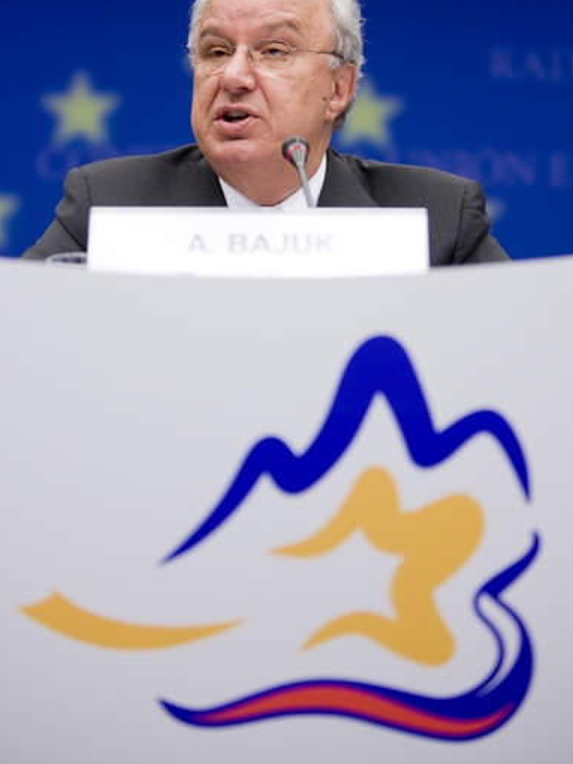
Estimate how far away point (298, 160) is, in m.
5.370
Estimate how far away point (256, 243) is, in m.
5.093
